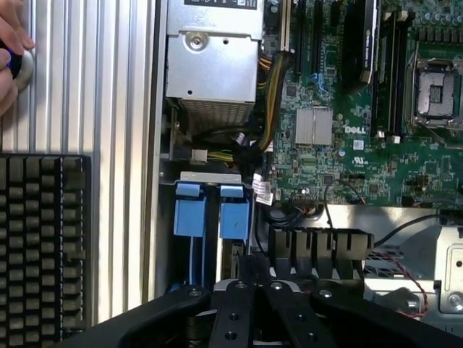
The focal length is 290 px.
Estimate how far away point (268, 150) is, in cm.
29.5
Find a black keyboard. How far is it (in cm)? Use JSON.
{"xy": [44, 188], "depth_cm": 32.9}
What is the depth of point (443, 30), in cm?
35.4
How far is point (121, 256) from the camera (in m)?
0.369
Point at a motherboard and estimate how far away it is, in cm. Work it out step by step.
Location: (385, 135)
Opposite edges: (366, 31), (366, 204)
Apparent size = 204 − 31 = 173 px
Physical size ≈ 19.7 cm
Depth = focal length × physical size ÷ apparent size = 290 × 19.7 ÷ 173 = 33.0 cm
